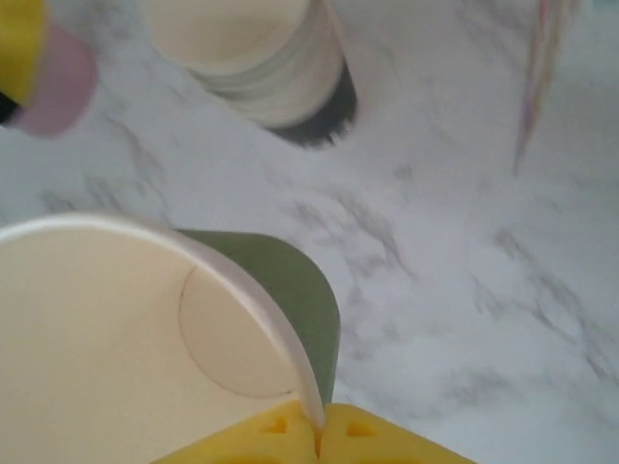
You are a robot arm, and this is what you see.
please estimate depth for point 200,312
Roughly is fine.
16 cm

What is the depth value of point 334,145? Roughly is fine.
40 cm

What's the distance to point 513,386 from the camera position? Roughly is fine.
34 cm

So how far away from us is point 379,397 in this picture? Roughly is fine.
36 cm

